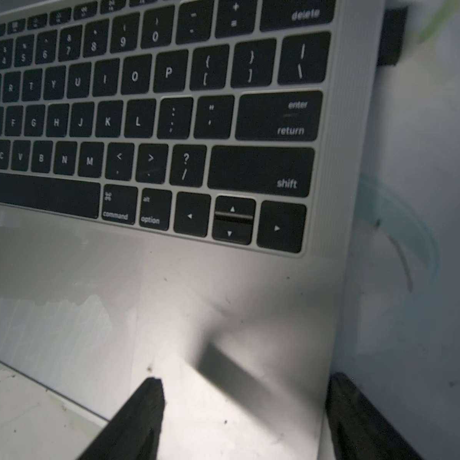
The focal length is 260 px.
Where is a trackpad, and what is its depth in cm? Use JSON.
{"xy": [56, 269], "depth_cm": 14.7}
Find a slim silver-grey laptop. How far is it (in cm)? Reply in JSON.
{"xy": [140, 139], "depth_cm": 12.3}
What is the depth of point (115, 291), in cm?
12.9
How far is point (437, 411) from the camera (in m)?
0.083
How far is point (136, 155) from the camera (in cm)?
12.3
